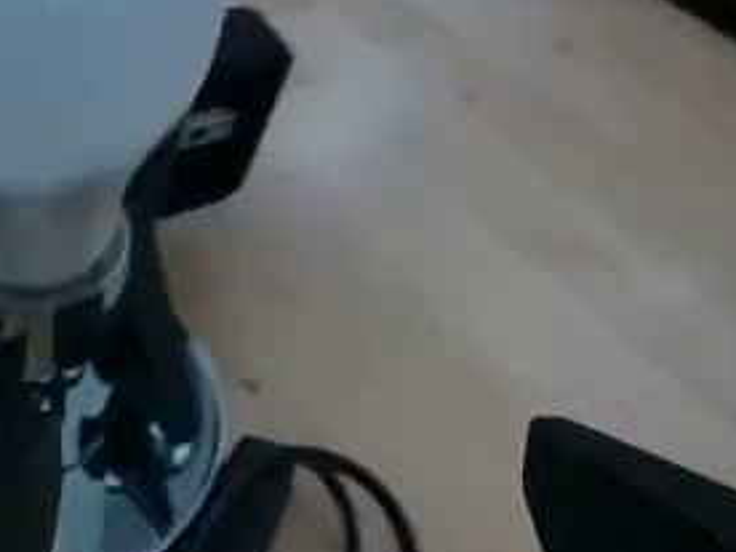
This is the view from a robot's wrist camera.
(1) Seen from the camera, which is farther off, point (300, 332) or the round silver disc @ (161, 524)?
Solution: Point (300, 332) is farther.
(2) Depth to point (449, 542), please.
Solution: Its depth is about 23.5 centimeters.
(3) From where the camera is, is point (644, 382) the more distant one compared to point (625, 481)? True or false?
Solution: true
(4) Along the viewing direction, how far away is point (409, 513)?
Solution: The depth is 23.8 centimeters.
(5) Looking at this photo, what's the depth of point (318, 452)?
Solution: It's 23.6 centimeters away.
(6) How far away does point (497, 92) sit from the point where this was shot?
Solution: About 37.4 centimeters from the camera.
